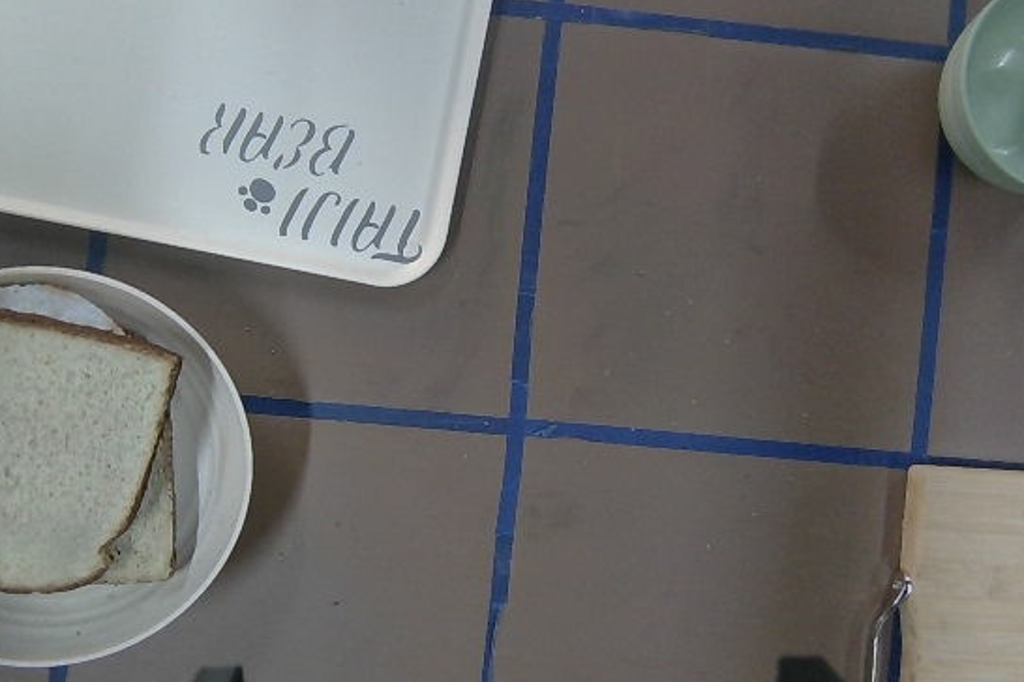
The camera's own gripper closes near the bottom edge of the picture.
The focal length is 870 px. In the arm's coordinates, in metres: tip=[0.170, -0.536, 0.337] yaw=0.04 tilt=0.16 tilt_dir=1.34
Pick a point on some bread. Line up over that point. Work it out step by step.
Bread: pixel (44, 418)
Spot straight below the gripper: (439, 496)
Gap right in the image ≈ -0.202 m
Gap up in the image ≈ 0.049 m
Image right, in the arm's axes = (cos(yaw), sin(yaw)) = (cos(0.04), sin(0.04)) = (0.999, 0.040)
Image up, in the arm's axes = (-sin(yaw), cos(yaw)) = (-0.040, 0.999)
Move = gap right × image right + gap up × image up = -0.202 × (0.999, 0.040) + 0.049 × (-0.040, 0.999) = (-0.204, 0.041) m
Target = tip + move = (0.170, -0.536) + (-0.204, 0.041) = (-0.034, -0.495) m
Length of the move = √((-0.204)² + 0.041²) = 0.208 m
Lined up before moving (within 0.02 m)? 0.208 ≥ 0.02, so no
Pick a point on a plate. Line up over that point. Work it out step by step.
Plate: pixel (92, 621)
Spot straight below the gripper: (439, 496)
Gap right in the image ≈ -0.192 m
Gap up in the image ≈ -0.062 m
Image right, in the arm's axes = (cos(yaw), sin(yaw)) = (cos(0.04), sin(0.04)) = (0.999, 0.040)
Image up, in the arm's axes = (-sin(yaw), cos(yaw)) = (-0.040, 0.999)
Move = gap right × image right + gap up × image up = -0.192 × (0.999, 0.040) + (-0.062) × (-0.040, 0.999) = (-0.189, -0.070) m
Target = tip + move = (0.170, -0.536) + (-0.189, -0.070) = (-0.019, -0.606) m
Length of the move = √((-0.189)² + (-0.070)²) = 0.202 m
Lined up before moving (within 0.02 m)? 0.202 ≥ 0.02, so no
